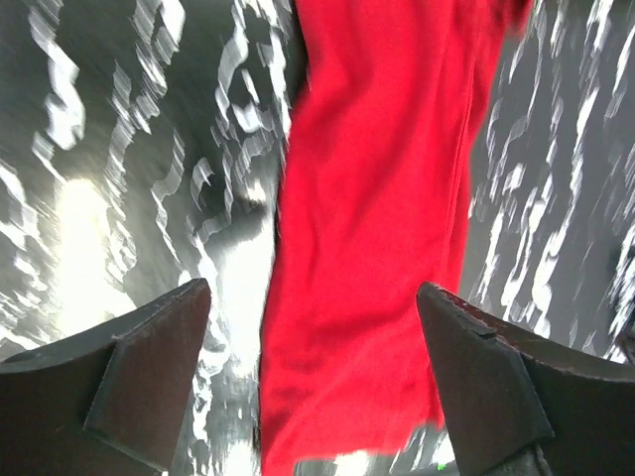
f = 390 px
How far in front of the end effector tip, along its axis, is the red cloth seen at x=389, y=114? 17.2 centimetres
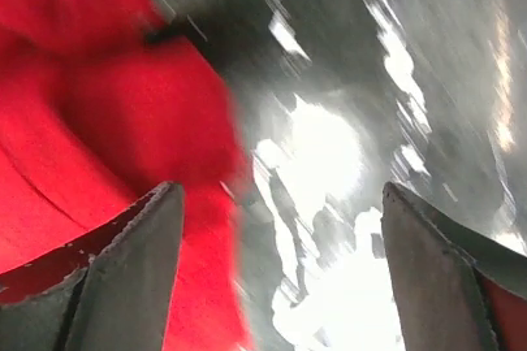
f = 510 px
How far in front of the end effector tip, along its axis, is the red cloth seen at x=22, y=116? 1.2 centimetres
